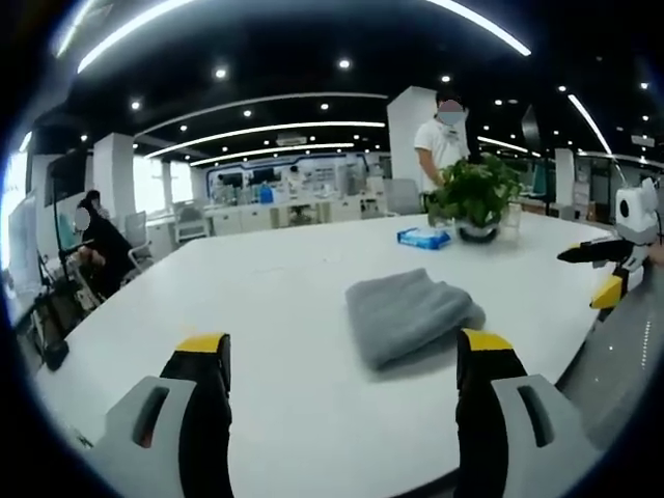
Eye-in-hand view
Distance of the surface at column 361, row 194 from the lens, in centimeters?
343.7 centimeters.
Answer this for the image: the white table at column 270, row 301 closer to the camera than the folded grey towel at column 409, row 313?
No.
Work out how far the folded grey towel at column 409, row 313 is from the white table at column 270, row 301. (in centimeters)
27.3 centimeters.
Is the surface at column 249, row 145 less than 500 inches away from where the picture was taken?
Yes.
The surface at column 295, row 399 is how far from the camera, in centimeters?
19.3 centimeters.
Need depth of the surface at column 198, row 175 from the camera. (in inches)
216.6 inches.
